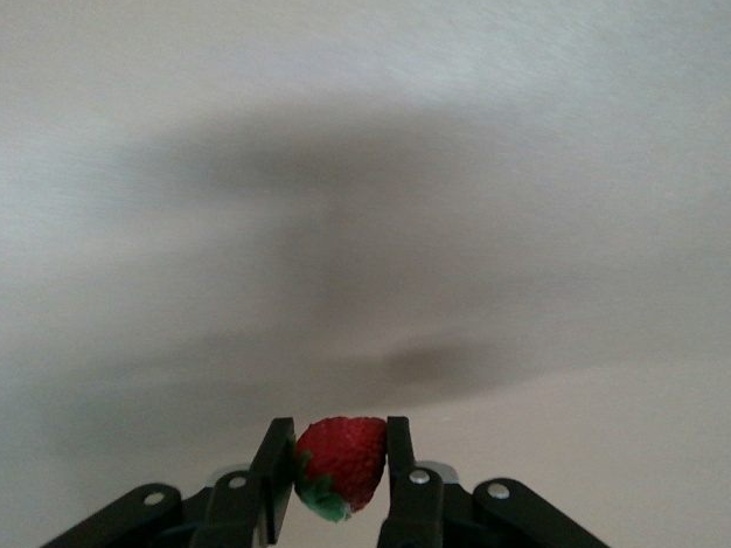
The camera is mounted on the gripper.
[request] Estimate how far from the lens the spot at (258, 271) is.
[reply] about 0.195 metres
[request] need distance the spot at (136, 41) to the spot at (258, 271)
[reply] about 0.098 metres
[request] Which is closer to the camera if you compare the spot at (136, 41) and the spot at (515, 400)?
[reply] the spot at (136, 41)
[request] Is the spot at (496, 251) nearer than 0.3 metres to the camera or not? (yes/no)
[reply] yes
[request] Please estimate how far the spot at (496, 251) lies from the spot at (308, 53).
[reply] about 0.105 metres
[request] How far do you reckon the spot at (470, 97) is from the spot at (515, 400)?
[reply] about 0.133 metres
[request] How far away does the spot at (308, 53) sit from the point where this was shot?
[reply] about 0.164 metres
